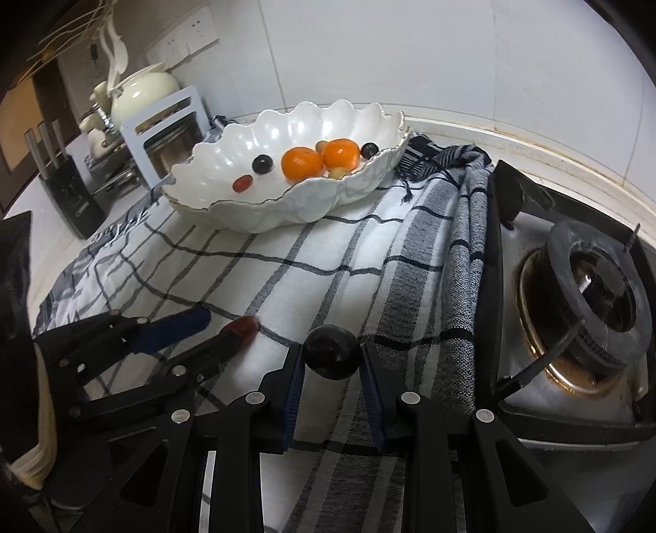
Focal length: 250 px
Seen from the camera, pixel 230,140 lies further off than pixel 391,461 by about 21 centimetres.
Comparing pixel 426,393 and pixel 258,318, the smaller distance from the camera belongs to pixel 426,393.
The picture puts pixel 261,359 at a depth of 16 centimetres.
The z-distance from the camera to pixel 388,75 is 26 centimetres.
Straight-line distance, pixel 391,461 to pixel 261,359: 10 centimetres.
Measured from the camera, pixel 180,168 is 26 centimetres away.
